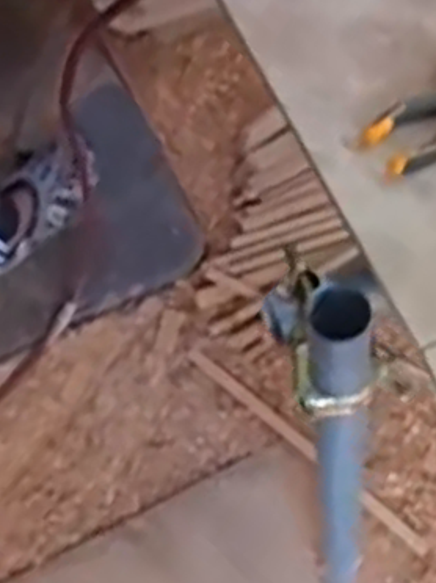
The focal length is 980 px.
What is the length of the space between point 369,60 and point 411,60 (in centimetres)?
3.5

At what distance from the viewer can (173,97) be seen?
71.29 inches

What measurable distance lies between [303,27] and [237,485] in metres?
0.83

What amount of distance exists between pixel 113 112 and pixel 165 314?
0.38 metres

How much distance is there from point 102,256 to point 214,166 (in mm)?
241

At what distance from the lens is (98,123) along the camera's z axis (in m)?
1.74

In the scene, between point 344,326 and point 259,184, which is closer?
point 344,326

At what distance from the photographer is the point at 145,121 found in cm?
171.7

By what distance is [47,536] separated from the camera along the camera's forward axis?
146.8cm

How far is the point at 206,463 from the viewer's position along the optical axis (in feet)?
4.96

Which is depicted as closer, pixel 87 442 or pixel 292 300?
pixel 292 300

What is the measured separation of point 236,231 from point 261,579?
0.57 m

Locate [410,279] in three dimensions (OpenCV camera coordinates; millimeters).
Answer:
(146, -9, 740)

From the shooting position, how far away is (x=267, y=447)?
1517 millimetres

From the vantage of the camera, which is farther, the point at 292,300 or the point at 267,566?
the point at 267,566

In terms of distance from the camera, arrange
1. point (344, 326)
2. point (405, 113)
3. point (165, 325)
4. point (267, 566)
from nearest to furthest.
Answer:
point (344, 326), point (405, 113), point (267, 566), point (165, 325)

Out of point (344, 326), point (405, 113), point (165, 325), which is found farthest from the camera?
point (165, 325)

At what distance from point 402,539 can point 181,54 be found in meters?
0.94

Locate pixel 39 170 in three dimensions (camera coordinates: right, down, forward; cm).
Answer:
(-28.2, -19.2, 159.4)

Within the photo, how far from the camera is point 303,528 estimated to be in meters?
1.46

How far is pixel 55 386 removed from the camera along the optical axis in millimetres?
1566

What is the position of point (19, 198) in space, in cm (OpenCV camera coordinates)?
(-31.1, -14.5, 157.6)

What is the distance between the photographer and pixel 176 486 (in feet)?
4.90
